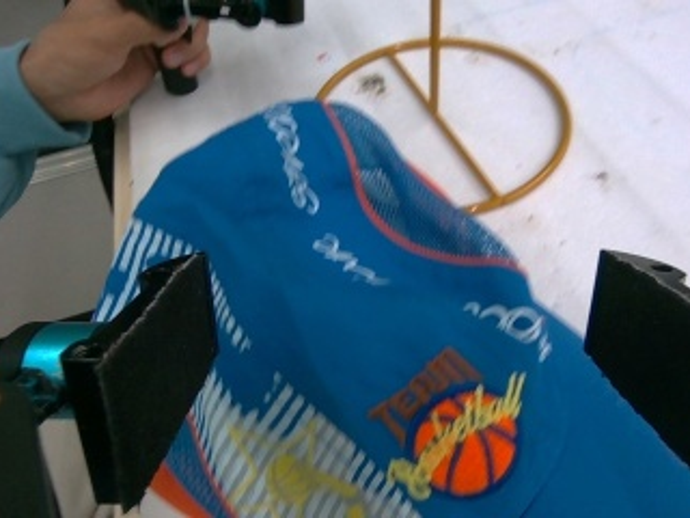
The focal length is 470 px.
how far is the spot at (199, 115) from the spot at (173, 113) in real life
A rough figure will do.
It's about 2 centimetres.
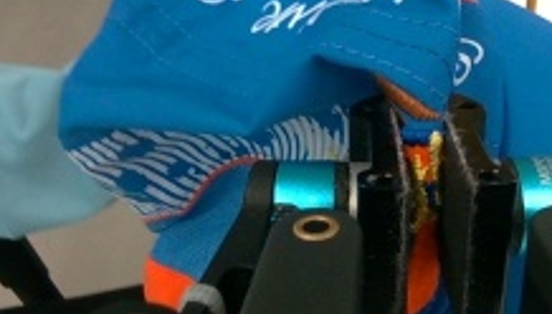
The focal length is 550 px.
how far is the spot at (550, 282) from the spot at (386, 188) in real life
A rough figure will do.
It's about 3 centimetres.
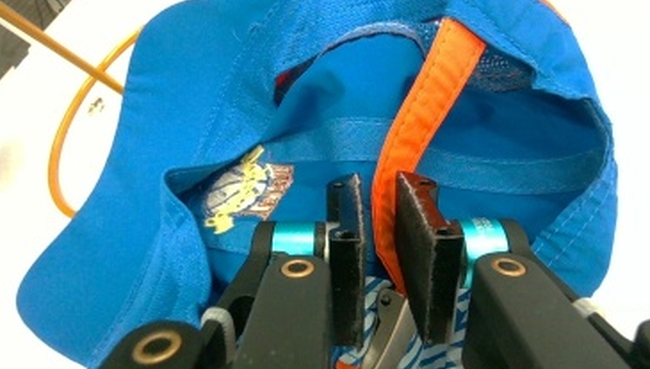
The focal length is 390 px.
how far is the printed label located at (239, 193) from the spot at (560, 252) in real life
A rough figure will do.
It's about 13 centimetres.
